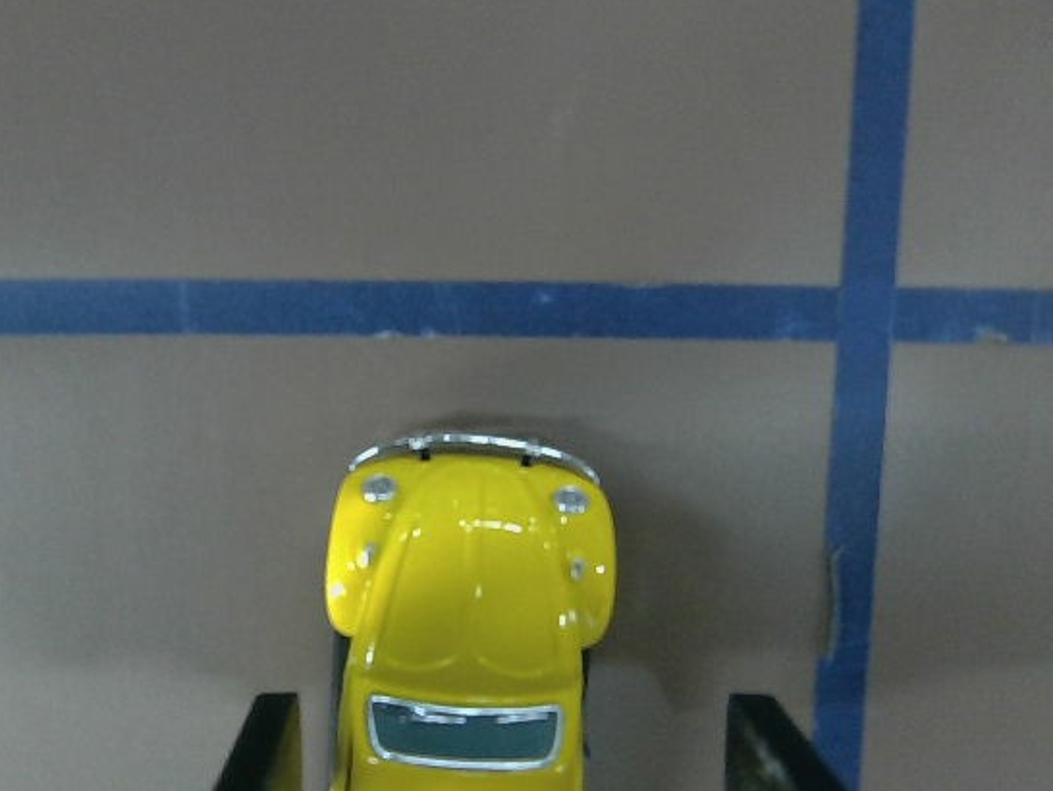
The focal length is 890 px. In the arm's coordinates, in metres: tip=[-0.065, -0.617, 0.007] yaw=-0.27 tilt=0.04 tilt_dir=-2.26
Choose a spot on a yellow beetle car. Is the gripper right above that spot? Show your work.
Yellow beetle car: pixel (471, 541)
Spot straight below the gripper: (510, 730)
Gap right in the image ~ -0.007 m
Gap up in the image ~ 0.041 m
Image right, in the arm's axes = (cos(yaw), sin(yaw)) = (cos(-0.27), sin(-0.27)) = (0.964, -0.267)
Image up, in the arm's axes = (-sin(yaw), cos(yaw)) = (0.267, 0.964)
Move = gap right * image right + gap up * image up = -0.007 * (0.964, -0.267) + 0.041 * (0.267, 0.964) = (0.004, 0.041) m
Goal = tip + move = (-0.065, -0.617) + (0.004, 0.041) = (-0.061, -0.576) m
Distance to move = sqrt(0.004**2 + 0.041**2) = 0.041 m
Lined up (within 0.02 m)? 0.041 >= 0.02, so no
